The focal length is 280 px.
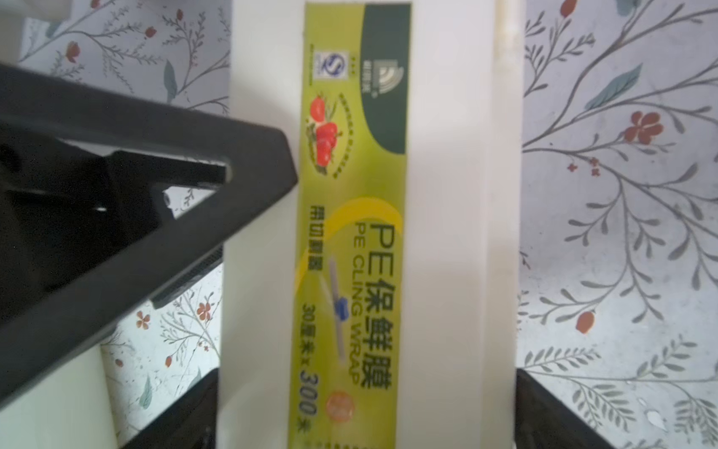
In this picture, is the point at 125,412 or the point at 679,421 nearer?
the point at 679,421

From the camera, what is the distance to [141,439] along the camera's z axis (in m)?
0.067

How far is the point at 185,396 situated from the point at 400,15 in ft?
0.375

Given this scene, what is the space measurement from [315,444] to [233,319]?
4.1cm

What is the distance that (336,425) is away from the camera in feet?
0.265

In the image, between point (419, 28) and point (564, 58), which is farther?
point (564, 58)

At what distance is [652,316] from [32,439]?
36.8cm

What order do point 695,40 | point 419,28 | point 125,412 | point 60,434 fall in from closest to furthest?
point 419,28, point 695,40, point 60,434, point 125,412

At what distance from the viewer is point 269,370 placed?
3.27 inches

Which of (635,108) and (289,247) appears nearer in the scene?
(289,247)

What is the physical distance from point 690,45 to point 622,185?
0.066 meters

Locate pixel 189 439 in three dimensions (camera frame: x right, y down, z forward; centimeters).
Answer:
(-4.5, 5.4, 7.7)

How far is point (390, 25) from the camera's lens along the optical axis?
0.252 feet

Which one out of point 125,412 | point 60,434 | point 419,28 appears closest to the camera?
point 419,28

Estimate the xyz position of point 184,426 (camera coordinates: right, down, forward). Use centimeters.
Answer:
(-4.5, 4.8, 7.4)

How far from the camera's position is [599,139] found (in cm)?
13.9

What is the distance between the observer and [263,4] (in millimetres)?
81

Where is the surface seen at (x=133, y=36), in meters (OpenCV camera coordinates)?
(-0.171, -0.133, 0.221)

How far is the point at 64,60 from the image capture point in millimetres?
241

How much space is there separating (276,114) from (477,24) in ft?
0.194

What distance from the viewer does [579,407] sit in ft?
0.472

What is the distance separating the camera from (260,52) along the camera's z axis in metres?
0.082
